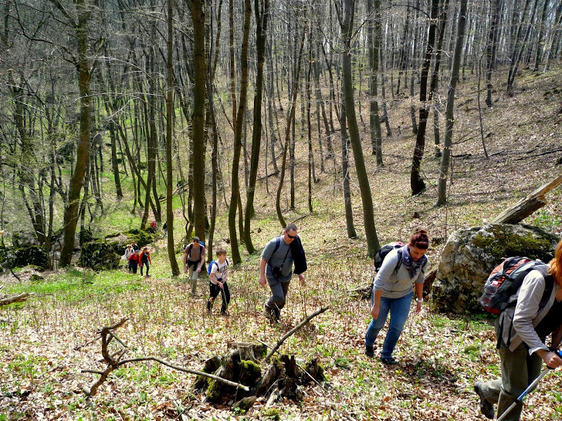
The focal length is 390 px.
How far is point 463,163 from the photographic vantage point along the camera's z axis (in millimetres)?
20339

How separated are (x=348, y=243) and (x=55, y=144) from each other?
13578mm

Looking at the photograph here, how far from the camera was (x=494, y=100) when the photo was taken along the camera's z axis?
2847 cm

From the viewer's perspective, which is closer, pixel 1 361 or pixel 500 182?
pixel 1 361

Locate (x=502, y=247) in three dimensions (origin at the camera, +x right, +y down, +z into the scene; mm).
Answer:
(3714, 631, 6602)

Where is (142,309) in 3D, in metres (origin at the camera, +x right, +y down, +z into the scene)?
(-3.04, 2.18, 8.43)

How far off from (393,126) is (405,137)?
4421 mm

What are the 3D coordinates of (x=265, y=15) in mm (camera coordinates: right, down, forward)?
(-585, -7100, 14295)

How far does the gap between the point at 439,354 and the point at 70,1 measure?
63.6 feet

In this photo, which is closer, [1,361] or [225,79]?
[1,361]

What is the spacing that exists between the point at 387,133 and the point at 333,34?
2124 centimetres

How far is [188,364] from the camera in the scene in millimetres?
5142

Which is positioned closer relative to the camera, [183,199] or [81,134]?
[81,134]

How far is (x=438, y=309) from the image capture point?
23.1 feet

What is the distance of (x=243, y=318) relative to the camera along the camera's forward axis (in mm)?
7083

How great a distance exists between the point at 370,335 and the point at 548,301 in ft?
8.61

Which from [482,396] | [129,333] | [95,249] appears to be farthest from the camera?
[95,249]

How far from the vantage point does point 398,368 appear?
5.26 metres

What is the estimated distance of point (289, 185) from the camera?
101 feet

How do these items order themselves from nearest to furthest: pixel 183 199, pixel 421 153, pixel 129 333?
pixel 129 333 → pixel 421 153 → pixel 183 199

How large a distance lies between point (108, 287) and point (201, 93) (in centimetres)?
695

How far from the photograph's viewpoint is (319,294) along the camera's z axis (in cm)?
867

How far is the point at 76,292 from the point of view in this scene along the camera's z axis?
11.6 metres
